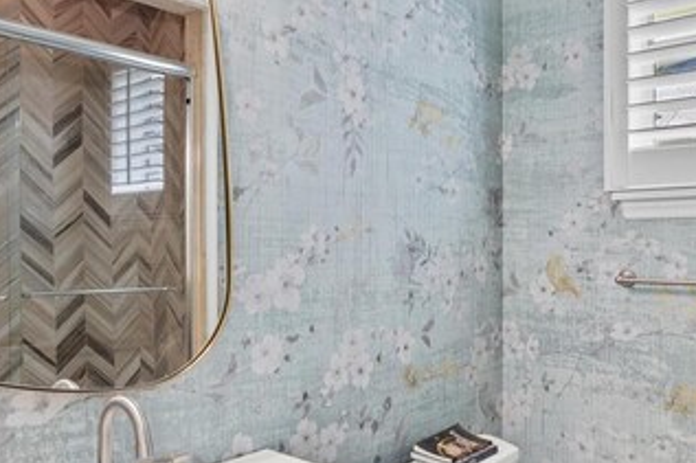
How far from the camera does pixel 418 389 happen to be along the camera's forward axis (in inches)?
72.2

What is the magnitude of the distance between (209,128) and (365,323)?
632mm

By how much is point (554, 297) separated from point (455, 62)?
30.9 inches

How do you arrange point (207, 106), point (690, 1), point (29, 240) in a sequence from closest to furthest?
1. point (29, 240)
2. point (207, 106)
3. point (690, 1)

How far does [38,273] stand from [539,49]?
1.57 meters

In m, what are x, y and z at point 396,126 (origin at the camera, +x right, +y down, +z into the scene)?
(0.14, -0.28, 1.79)

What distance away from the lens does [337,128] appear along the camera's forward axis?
164cm

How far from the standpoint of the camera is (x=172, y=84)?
134 cm

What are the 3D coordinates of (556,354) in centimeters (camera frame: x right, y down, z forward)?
(66, 39, 199)

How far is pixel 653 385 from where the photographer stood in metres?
1.77

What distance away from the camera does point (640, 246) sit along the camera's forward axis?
5.93 ft

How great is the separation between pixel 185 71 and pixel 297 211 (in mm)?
384

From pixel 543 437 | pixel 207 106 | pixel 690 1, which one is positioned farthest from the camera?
pixel 543 437

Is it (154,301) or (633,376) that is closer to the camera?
(154,301)

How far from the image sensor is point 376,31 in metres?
1.75

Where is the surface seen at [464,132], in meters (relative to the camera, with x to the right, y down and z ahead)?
(0.36, -0.30, 2.01)

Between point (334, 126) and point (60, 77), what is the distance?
627mm

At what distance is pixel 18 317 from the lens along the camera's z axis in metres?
1.14

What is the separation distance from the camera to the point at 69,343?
1197mm

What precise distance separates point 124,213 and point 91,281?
133 millimetres

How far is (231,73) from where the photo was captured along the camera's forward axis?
1.43 meters

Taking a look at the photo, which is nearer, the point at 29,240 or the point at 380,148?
the point at 29,240

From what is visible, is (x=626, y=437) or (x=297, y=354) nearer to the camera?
(x=297, y=354)
